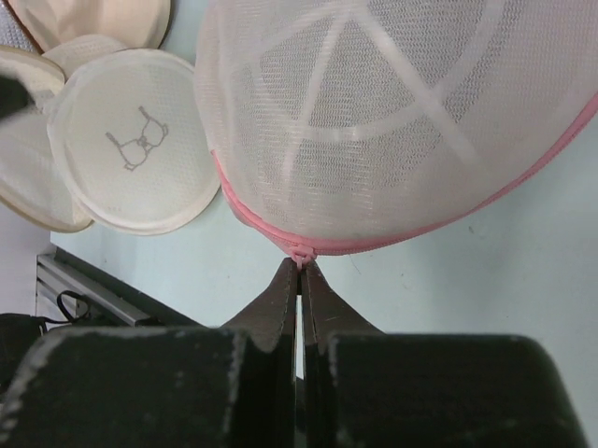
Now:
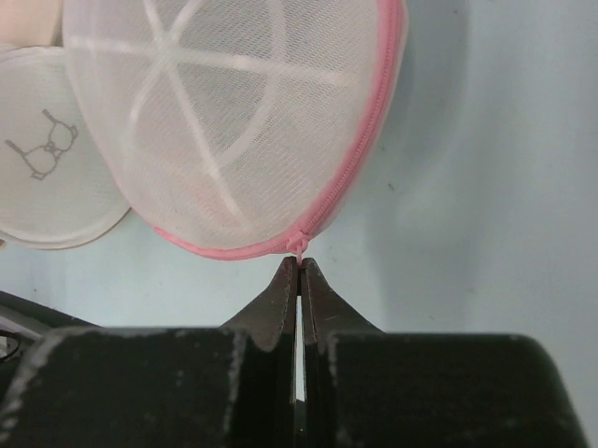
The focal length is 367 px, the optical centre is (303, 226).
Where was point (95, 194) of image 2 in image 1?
[178, 189]
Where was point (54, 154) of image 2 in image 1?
[145, 148]
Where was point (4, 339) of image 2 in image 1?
[74, 300]
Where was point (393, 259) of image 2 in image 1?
[464, 297]
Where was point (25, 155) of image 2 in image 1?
[121, 147]
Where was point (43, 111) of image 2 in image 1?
[139, 108]
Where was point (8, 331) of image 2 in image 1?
[77, 293]
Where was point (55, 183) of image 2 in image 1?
[143, 175]
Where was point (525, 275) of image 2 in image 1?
out of view
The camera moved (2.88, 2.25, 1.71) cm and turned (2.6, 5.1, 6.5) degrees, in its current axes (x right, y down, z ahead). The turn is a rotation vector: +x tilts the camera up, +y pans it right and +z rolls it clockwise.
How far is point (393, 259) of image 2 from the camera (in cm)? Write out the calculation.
Match in image 1: (464, 297)
Lens distortion: small
With the camera's turn undone = (464, 297) rotated by (-2.6, -5.1, -6.5) degrees = (435, 295)
Shift in x = 435 - 393 = 42 px
Pixels from centre = 435 - 303 = 132 px
Depth = (focal length · move right - pixels from centre · move ahead) / shift = (367 · 2.88 - 132 · 1.71) / 42 = (1056.96 - 225.72) / 42 = 831.24 / 42 = 19.8 cm
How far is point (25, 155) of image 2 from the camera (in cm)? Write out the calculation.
Match in image 1: (121, 147)
Lens distortion: small
With the camera's turn undone = (121, 147) rotated by (-2.6, -5.1, -6.5) degrees = (73, 185)
Shift in x = 73 - 25 = 48 px
Pixels from centre = 73 - 303 = -230 px
Depth = (focal length · move right - pixels from centre · move ahead) / shift = (367 · 2.88 - (-230) · 1.71) / 48 = (1056.96 - (-393.3)) / 48 = 1450.26 / 48 = 30.2 cm
